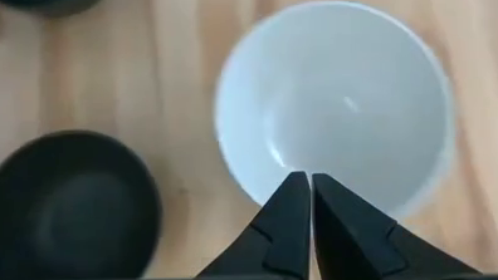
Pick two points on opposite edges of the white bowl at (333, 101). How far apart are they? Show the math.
Real size ≈ 16.5 cm
Opposite edges: (217, 94), (452, 116)
Size in the image = sqrt((452 - 217)^2 + (116 - 94)^2) = 236 px
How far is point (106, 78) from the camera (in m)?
0.423
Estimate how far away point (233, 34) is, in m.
0.437
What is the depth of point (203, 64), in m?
0.429
